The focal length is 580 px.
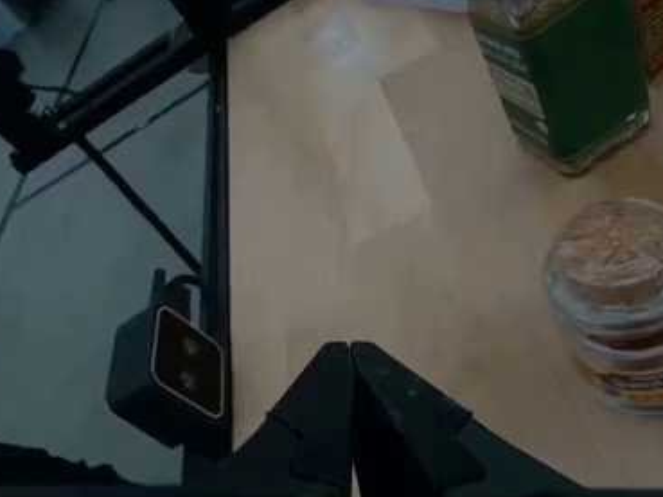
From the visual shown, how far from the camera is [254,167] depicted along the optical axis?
397 mm

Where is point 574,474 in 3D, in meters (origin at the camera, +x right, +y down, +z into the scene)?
(0.073, 0.069, 0.179)

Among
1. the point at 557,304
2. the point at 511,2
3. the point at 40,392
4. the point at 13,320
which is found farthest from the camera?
the point at 13,320

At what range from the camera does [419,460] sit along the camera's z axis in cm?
6.4

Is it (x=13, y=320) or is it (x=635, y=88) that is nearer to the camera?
(x=635, y=88)

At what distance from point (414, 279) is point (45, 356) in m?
1.99

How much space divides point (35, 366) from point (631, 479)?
2.11m

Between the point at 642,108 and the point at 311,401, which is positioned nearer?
the point at 311,401

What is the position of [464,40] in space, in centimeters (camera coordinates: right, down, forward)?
(8.1, -12.7, 36.7)

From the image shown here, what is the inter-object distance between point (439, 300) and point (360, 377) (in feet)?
0.54

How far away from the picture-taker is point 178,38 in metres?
0.59

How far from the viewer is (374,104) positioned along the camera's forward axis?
37.1 cm

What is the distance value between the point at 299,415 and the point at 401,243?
0.21 metres

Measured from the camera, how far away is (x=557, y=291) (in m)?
0.16

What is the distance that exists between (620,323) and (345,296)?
0.459ft

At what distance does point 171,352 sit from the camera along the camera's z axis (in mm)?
242

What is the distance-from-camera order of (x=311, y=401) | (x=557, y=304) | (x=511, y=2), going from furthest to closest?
(x=511, y=2)
(x=557, y=304)
(x=311, y=401)

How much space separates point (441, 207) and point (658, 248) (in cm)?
13.8

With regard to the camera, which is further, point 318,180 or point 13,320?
point 13,320

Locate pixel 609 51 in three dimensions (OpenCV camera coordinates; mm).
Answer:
(101, -72, 220)

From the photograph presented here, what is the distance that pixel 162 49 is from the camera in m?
0.60

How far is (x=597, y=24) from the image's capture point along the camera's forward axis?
0.694ft

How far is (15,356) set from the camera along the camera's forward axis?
203.7cm
